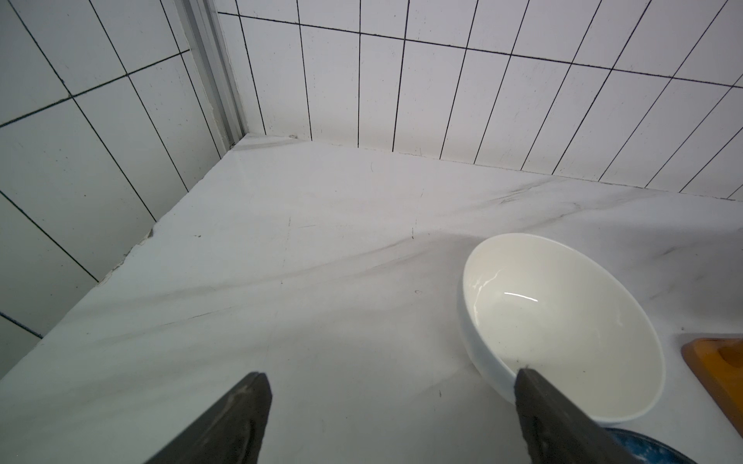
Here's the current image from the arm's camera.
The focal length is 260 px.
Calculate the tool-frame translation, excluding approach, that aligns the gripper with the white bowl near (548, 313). 13.0 centimetres to the right; 5.7 centimetres down
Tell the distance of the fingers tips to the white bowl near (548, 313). About 17.1 centimetres
